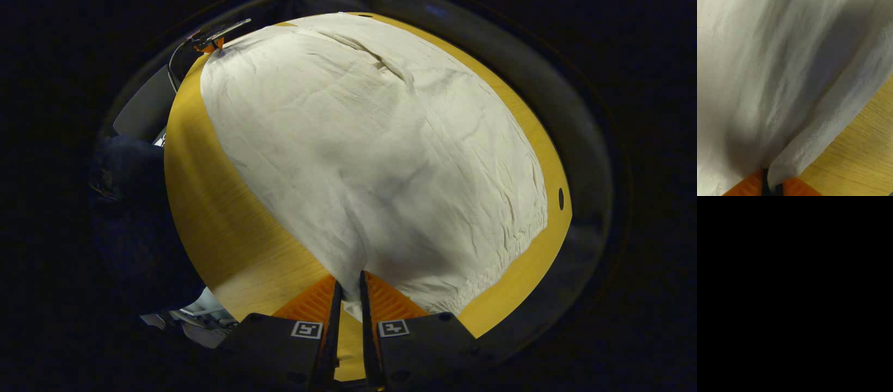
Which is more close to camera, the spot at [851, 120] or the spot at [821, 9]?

The spot at [821, 9] sits closer.

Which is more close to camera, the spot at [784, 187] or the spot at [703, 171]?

The spot at [784, 187] sits closer.

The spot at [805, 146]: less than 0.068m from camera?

no

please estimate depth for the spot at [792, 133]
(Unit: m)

About 0.135m.

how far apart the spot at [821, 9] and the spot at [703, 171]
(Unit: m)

It's about 0.157m.

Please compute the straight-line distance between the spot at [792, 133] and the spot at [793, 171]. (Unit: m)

~0.031m

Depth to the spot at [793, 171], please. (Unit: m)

I'd say 0.135m.

